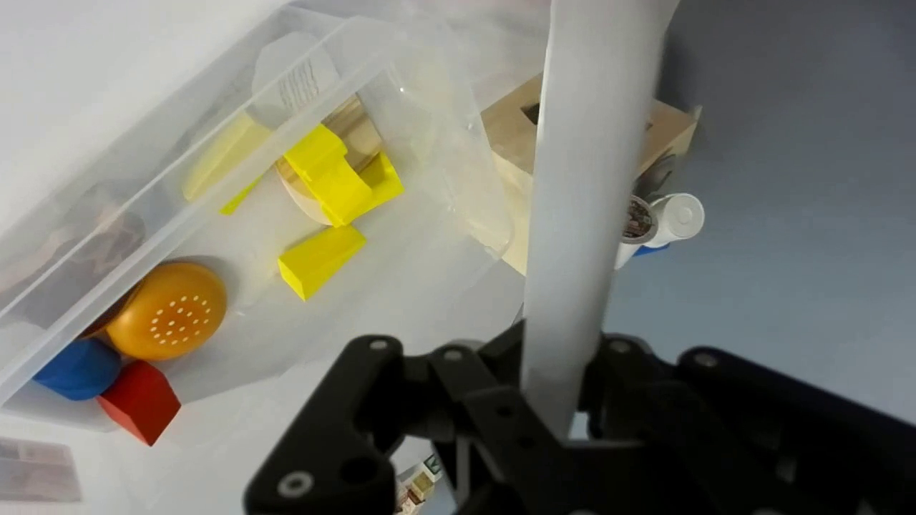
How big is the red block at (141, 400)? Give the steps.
Actual size ≈ 4.5 cm
Edge pixels: (117, 378), (168, 423)
Size in the image = √((168 - 117)² + (423 - 378)²) = 68 px
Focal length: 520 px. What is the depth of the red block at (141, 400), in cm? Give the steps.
Depth = focal length · actual size / size in the image = 520 · 4.5 / 68 = 34.4 cm
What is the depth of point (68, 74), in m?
0.239
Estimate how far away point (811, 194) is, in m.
0.592
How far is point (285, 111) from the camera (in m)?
0.310
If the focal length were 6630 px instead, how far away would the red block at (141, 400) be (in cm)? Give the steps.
Depth = focal length · actual size / size in the image = 6630 · 4.5 / 68 = 438.8 cm
